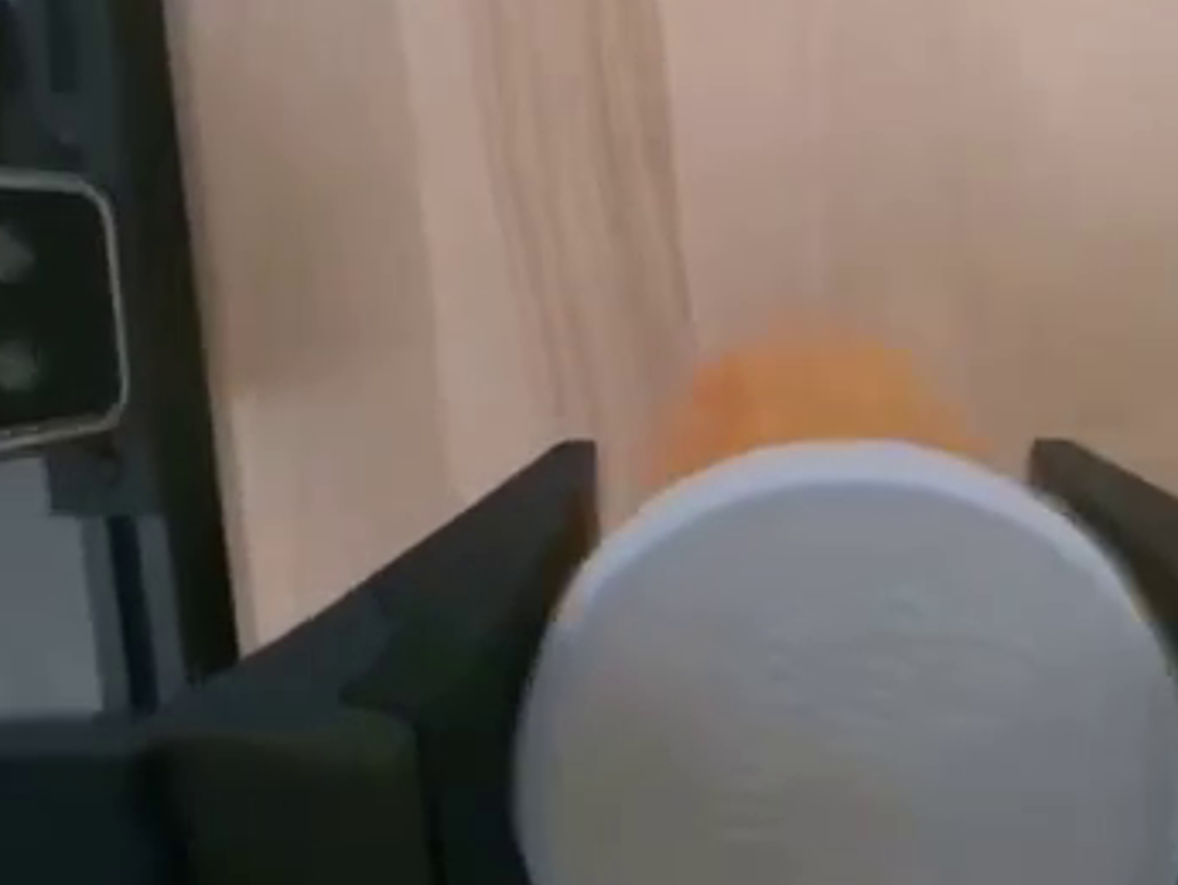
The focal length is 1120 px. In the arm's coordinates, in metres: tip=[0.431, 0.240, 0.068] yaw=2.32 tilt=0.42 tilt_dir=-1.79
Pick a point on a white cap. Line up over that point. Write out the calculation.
White cap: at (855, 732)
Going straight down, the gripper lands at: (802, 498)
Offset right in the image: about 0.009 m
Offset up in the image: about -0.011 m
Image right, in the arm's axes = (cos(yaw), sin(yaw)) = (cos(2.32), sin(2.32)) = (-0.681, 0.732)
Image up, in the arm's axes = (-sin(yaw), cos(yaw)) = (-0.732, -0.681)
Move = offset right * image right + offset up * image up = 0.009 * (-0.681, 0.732) + (-0.011) * (-0.732, -0.681) = (0.002, 0.014) m
New position = tip + move = (0.431, 0.240) + (0.002, 0.014) = (0.433, 0.254) m
Distance to move = sqrt(0.002^2 + 0.014^2) = 0.014 m
Already lined up (within 0.02 m)? 0.014 < 0.02, so yes
